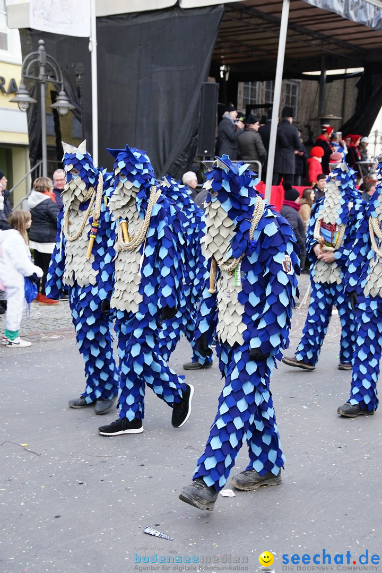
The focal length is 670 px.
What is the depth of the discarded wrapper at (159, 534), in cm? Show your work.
Endpoints: (143, 529), (172, 539)
Physical size: about 15.7 cm
Size in the image = sqrt((172 - 143)^2 + (539 - 529)^2) = 31 px
Depth = focal length * physical size / size in the image = 670 * 15.7 / 31 = 339.3 cm
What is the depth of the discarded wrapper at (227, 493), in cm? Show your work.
Endpoints: (219, 493), (235, 493)
Physical size: about 8.9 cm
Size in the image = 235 - 219 = 16 px
Depth = focal length * physical size / size in the image = 670 * 8.9 / 16 = 372.7 cm
